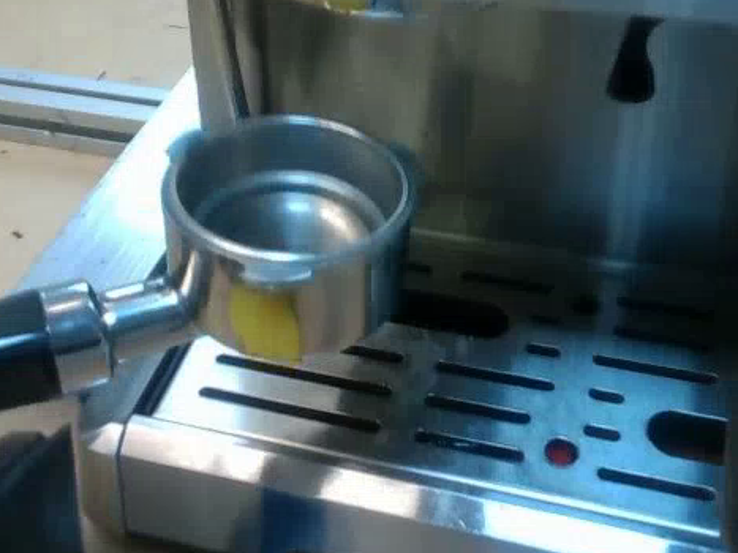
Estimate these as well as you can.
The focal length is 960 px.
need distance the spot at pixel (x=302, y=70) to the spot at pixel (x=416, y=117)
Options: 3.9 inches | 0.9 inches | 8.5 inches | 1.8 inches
1.8 inches
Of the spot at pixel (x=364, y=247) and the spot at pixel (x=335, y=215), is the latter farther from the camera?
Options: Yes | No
Yes
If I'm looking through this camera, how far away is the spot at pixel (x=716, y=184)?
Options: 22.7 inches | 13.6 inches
13.6 inches
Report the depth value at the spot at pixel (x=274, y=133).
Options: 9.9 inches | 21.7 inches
9.9 inches
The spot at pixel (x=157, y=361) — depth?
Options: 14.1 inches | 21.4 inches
14.1 inches
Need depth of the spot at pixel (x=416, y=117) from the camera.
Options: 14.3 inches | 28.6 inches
14.3 inches
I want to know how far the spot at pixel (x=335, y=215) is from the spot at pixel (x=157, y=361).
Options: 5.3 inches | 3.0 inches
5.3 inches
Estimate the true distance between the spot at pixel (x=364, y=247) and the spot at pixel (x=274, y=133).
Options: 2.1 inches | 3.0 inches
2.1 inches
